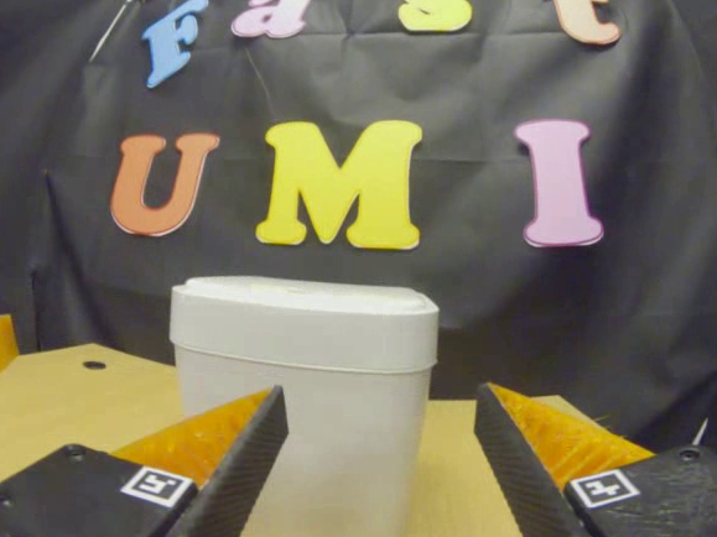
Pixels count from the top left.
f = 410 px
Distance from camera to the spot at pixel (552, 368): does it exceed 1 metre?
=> No.
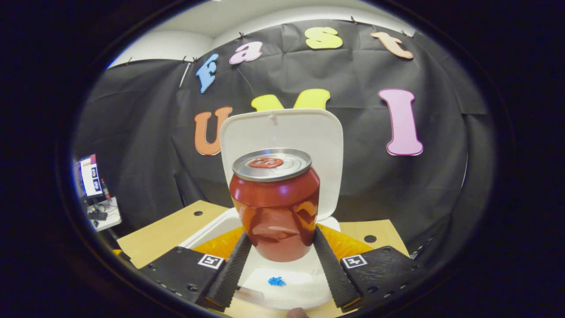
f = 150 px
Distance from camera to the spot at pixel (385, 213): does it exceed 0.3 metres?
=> Yes.
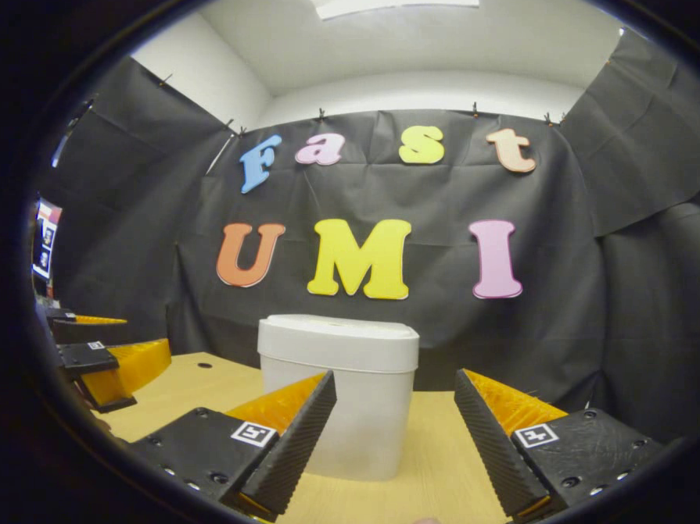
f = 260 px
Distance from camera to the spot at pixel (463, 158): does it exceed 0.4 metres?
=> Yes.
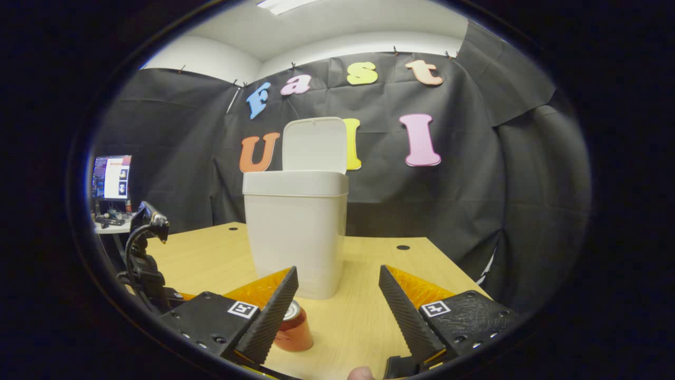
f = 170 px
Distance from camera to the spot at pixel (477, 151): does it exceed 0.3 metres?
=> Yes.
